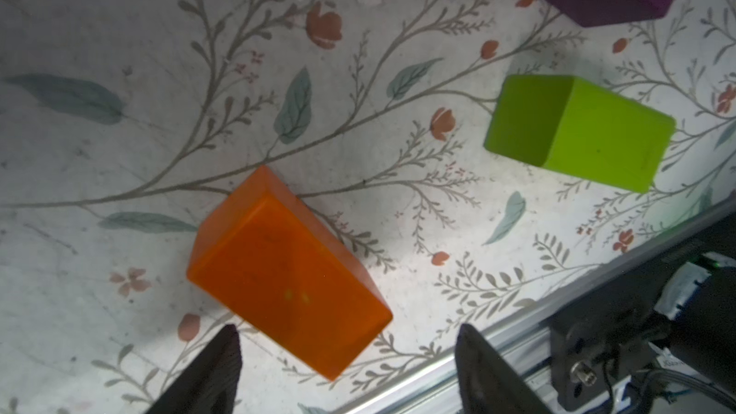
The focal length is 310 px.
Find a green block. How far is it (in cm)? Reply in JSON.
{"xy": [568, 126], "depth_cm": 10.3}
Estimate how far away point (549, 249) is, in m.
0.160
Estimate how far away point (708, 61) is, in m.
0.162
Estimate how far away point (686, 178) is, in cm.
18.2
